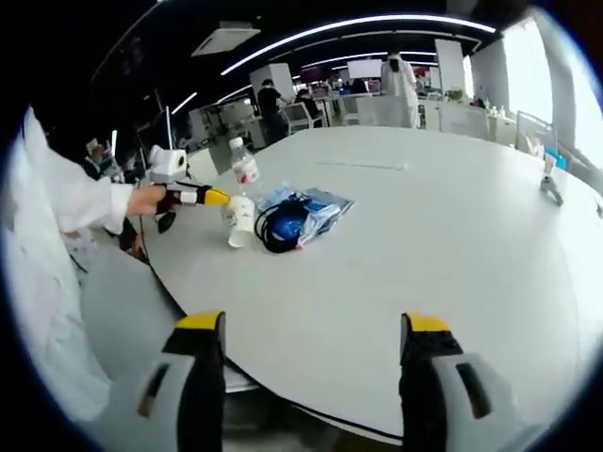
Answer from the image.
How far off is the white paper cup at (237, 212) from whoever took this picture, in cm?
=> 36.2 centimeters
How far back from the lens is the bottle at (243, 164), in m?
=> 0.441 meters
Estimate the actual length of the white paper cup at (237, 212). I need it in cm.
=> 10.1 centimeters
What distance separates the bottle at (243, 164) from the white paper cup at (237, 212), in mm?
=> 148 millimeters
